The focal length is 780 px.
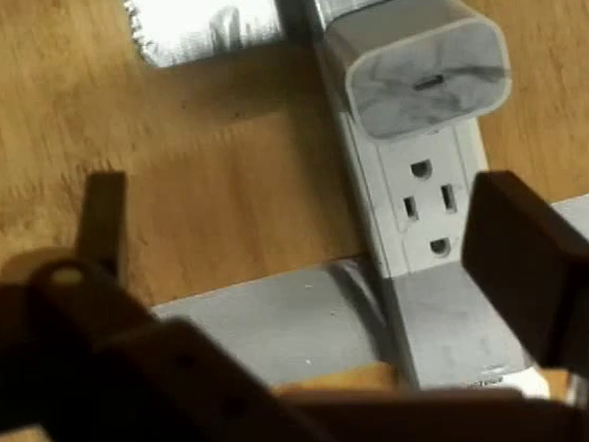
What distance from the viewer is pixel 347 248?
0.312 meters

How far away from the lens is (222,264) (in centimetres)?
31.3

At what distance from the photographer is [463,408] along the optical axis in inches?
3.86

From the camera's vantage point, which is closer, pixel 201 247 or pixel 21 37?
pixel 21 37

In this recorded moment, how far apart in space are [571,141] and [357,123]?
10.5cm

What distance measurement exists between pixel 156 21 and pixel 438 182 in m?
0.115

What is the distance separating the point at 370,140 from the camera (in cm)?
24.4

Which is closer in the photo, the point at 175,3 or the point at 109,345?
the point at 109,345

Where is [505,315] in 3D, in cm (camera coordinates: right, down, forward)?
(4.2, 1.9, 16.6)

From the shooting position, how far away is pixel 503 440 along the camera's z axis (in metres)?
0.093

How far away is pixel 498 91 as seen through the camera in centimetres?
24.0

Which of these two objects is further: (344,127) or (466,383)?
(466,383)

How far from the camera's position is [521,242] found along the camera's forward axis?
0.157 meters

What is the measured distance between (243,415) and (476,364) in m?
0.229

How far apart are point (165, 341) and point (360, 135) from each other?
7.28 inches

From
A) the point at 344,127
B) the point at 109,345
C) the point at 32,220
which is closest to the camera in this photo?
the point at 109,345

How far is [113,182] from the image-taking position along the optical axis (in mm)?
150

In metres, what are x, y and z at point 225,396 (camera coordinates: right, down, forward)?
(-0.008, 0.019, 0.086)

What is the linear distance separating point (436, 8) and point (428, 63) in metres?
0.020

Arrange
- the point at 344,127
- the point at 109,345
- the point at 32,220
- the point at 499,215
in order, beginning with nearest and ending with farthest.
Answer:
the point at 109,345 < the point at 499,215 < the point at 344,127 < the point at 32,220

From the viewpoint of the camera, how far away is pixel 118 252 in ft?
0.415

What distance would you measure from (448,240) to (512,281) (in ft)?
0.403

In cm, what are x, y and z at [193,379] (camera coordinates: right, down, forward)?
(-1.1, 1.8, 8.8)
